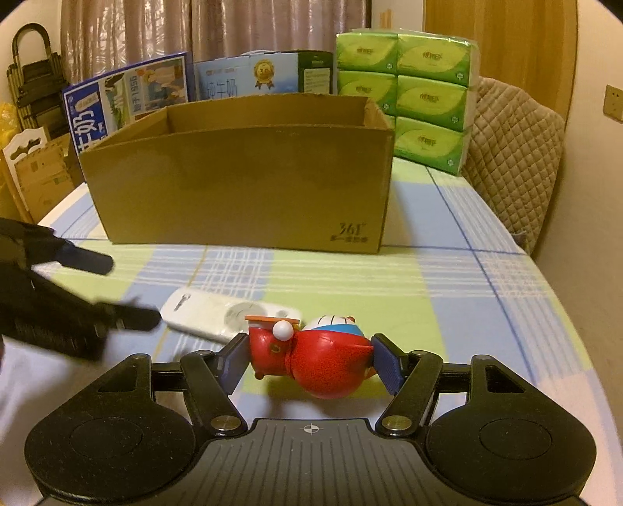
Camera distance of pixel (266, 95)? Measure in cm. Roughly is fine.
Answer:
37 centimeters
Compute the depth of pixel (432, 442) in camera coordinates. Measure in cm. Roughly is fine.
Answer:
5 centimeters
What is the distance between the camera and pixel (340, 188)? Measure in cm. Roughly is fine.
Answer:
24 centimeters
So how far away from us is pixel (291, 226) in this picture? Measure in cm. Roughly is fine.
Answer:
28 centimeters
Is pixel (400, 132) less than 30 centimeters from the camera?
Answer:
no
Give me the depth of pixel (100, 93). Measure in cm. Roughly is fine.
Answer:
37 centimeters
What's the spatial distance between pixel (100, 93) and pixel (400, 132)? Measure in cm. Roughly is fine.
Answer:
58 centimeters
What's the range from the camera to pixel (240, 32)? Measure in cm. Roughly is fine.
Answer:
105 centimeters
